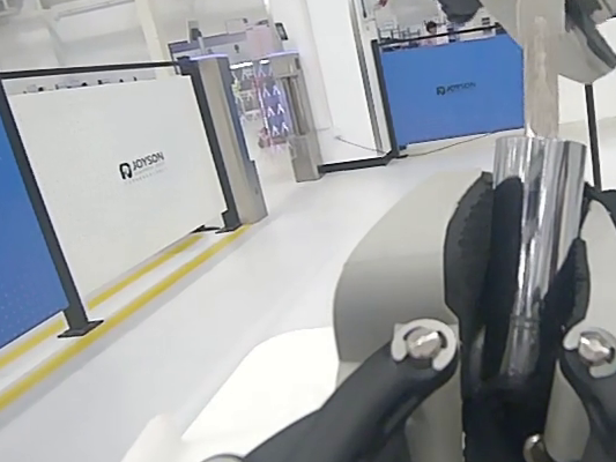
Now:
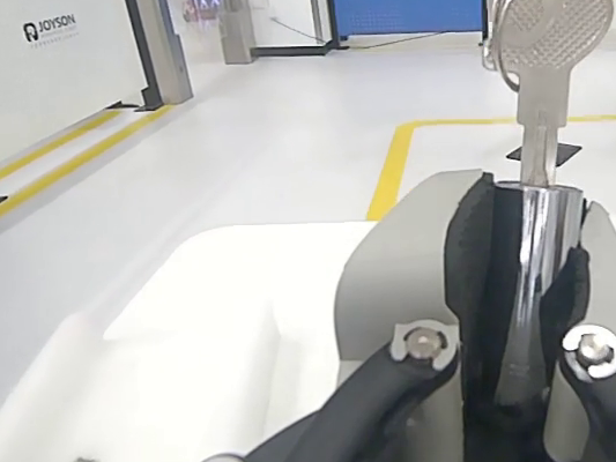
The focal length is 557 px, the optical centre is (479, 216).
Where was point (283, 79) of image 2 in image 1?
[348, 190]
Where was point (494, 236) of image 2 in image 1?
moved
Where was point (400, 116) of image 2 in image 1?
hidden
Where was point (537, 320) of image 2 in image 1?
moved
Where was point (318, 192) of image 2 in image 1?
hidden
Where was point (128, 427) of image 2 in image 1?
out of view
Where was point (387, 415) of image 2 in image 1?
on the gripper
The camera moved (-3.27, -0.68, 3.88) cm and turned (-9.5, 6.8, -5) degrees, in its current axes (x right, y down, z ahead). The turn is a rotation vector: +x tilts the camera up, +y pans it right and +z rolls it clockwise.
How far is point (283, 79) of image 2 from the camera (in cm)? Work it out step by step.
In image 1: (348, 190)
Lens distortion: small
With the camera's turn undone = (348, 190) rotated by (9.5, -6.8, 5) degrees = (279, 78)
Parallax in x = 279 - 283 = -4 px, too small to triangulate
Depth by eye ~ 422.3 cm
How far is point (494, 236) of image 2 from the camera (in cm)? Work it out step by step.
In image 1: it moved, so can't triangulate
Depth by eye ~ 11.2 cm
